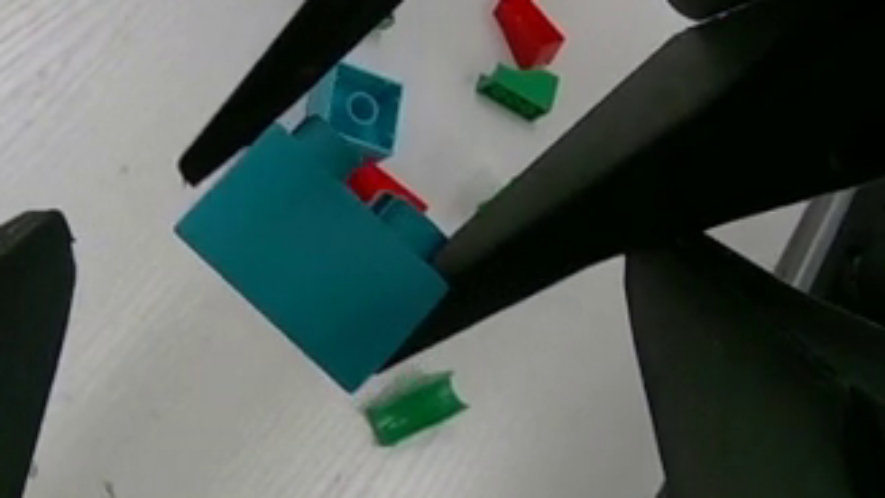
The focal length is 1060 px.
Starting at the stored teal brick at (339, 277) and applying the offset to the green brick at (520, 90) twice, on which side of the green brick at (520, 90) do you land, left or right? right
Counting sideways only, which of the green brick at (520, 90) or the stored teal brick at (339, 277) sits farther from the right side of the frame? the stored teal brick
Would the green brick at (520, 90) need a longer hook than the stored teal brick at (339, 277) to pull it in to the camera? yes
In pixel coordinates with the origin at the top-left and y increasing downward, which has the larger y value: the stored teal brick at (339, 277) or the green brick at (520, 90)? the stored teal brick
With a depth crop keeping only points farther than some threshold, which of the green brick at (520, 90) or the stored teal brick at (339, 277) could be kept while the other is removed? the green brick
